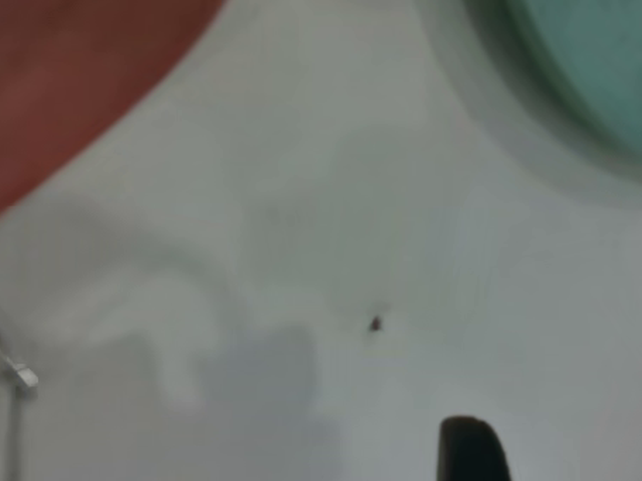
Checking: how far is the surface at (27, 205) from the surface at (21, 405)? 5.4 centimeters or so.
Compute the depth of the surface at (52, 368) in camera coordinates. Roughly 23.8 centimeters from the viewpoint.
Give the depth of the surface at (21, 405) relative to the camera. It's roughly 23.4 centimeters from the lens.
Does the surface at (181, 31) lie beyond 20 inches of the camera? no
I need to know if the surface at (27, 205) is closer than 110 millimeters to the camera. no
